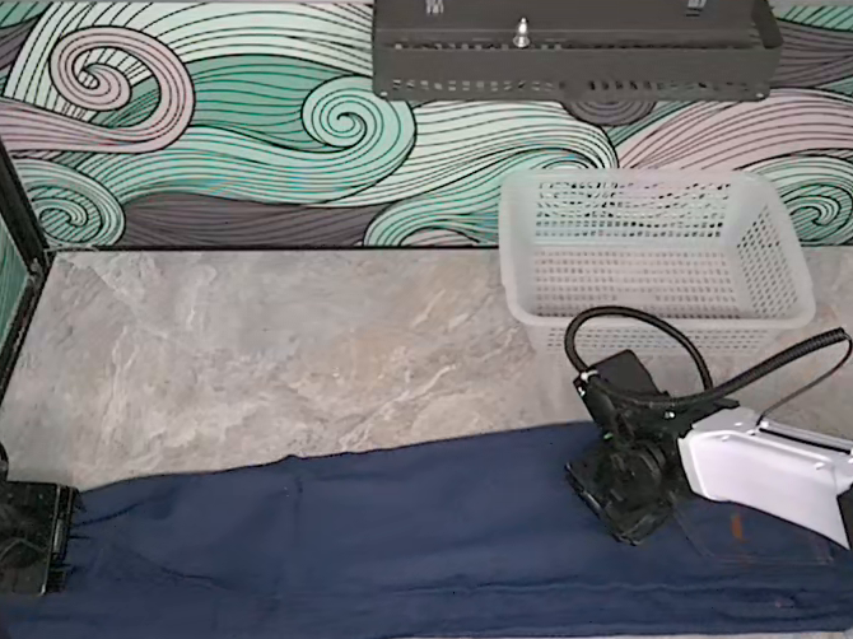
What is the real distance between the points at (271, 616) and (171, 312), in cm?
44.8
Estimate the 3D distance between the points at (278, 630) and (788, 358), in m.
0.547
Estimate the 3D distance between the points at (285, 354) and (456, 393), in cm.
21.8
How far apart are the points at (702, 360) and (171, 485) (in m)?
0.574
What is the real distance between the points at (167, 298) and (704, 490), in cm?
76.2
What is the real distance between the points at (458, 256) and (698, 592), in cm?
53.5
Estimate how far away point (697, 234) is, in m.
1.245
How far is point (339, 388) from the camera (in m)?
1.108
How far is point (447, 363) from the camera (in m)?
1.129
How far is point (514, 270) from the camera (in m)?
1.091
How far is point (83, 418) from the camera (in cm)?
108.4
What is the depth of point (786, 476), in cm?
61.1
